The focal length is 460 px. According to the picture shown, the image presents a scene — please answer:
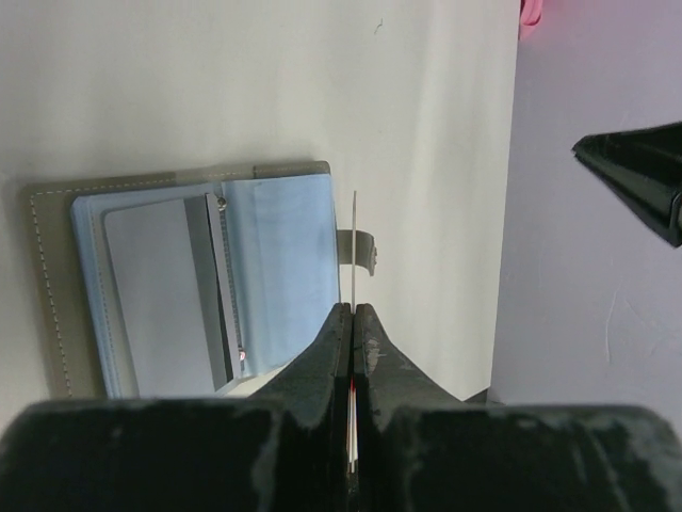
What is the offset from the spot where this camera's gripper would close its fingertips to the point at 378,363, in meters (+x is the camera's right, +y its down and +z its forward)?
(0.004, 0.003, -0.054)

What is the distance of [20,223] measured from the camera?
14.7 centimetres

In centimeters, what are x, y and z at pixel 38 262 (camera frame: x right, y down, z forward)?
(-9.7, 0.2, 15.2)

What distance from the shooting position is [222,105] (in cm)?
21.1

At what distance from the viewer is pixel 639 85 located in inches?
23.73

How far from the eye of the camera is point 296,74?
0.252 m

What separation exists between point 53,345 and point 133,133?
0.080m

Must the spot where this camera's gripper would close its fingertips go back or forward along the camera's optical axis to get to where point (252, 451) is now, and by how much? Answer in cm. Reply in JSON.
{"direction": "back", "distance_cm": 11.6}

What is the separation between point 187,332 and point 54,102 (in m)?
0.094

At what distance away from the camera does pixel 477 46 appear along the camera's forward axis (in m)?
0.494

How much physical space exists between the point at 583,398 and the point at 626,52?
0.481 m

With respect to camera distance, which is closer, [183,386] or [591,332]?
[183,386]

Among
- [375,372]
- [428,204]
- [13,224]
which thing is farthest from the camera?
[428,204]

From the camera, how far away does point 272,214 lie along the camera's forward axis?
8.86 inches

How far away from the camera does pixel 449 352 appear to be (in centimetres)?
46.6

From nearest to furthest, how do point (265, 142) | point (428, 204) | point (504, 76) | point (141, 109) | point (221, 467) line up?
1. point (221, 467)
2. point (141, 109)
3. point (265, 142)
4. point (428, 204)
5. point (504, 76)

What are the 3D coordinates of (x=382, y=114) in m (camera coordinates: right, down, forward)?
(0.030, -0.102, 0.331)

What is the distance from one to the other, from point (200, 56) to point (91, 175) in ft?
0.240

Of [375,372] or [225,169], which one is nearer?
[375,372]

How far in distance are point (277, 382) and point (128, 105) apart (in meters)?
0.136

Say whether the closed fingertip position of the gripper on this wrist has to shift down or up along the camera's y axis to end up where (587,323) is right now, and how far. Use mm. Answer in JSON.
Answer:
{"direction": "down", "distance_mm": 74}

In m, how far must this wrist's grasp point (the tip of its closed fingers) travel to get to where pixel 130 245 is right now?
0.085

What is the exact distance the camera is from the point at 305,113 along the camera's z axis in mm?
259

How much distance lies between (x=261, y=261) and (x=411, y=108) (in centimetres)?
21.4

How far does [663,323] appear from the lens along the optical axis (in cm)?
56.3

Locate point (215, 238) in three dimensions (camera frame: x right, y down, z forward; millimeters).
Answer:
(-53, -8, 199)

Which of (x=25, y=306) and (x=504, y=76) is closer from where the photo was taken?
(x=25, y=306)
